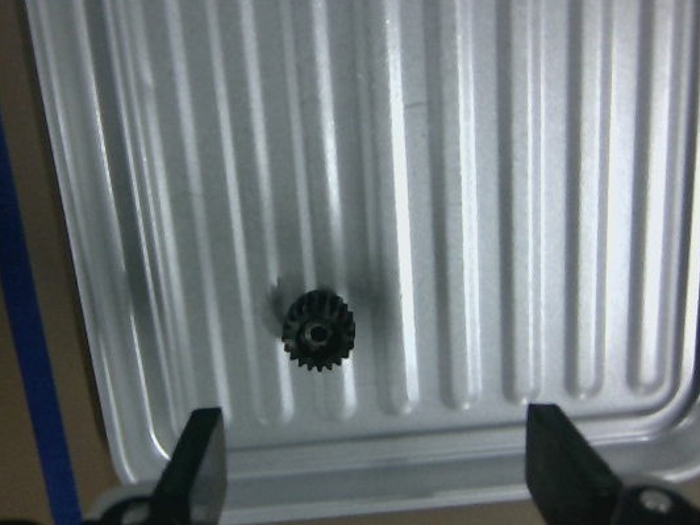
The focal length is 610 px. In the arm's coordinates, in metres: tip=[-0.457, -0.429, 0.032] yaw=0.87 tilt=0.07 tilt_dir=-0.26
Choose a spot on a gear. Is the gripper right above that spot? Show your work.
Gear: pixel (317, 334)
Going straight down, the gripper lands at: (361, 370)
Error right in the picture ~ -0.014 m
Error up in the picture ~ 0.017 m
Picture right, in the arm's axes = (cos(yaw), sin(yaw)) = (cos(0.87), sin(0.87)) = (0.645, 0.764)
Picture up, in the arm's axes = (-sin(yaw), cos(yaw)) = (-0.764, 0.645)
Move = error right * picture right + error up * picture up = -0.014 * (0.645, 0.764) + 0.017 * (-0.764, 0.645) = (-0.022, 0.000) m
Target = tip + move = (-0.457, -0.429) + (-0.022, 0.000) = (-0.479, -0.429) m
Length of the move = sqrt((-0.022)**2 + 0.000**2) = 0.022 m
Lined up (within 0.02 m)? 0.022 >= 0.02, so no
